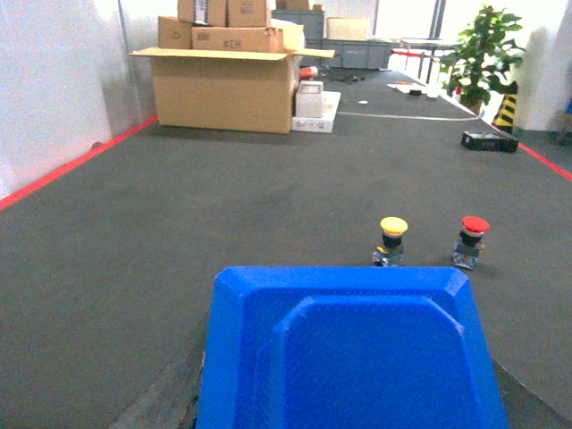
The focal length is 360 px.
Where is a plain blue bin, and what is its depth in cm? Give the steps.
Pixel: (315, 348)
Opposite edges: (206, 348), (486, 348)
Size in the image = 486 - 206 = 280 px
Real size ≈ 5.1 cm
Depth = focal length × real size / size in the image = 360 × 5.1 / 280 = 6.6 cm
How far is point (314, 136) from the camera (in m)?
1.212
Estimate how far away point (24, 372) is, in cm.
40.1
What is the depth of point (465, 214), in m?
0.753
